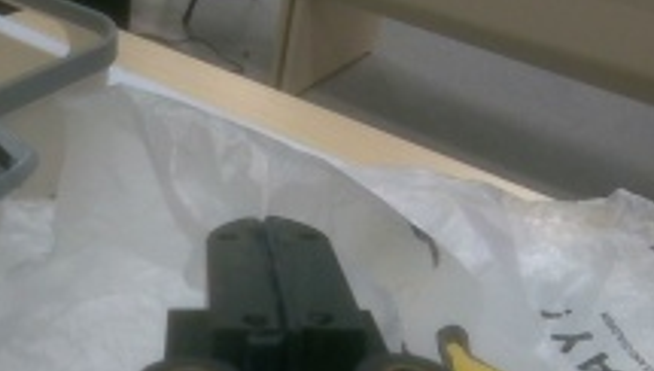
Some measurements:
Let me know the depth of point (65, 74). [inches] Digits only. 13.1
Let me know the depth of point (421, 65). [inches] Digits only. 96.2
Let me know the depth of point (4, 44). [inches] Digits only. 16.9
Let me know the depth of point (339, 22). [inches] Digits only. 82.7
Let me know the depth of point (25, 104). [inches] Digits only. 12.4
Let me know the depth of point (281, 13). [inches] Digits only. 73.0
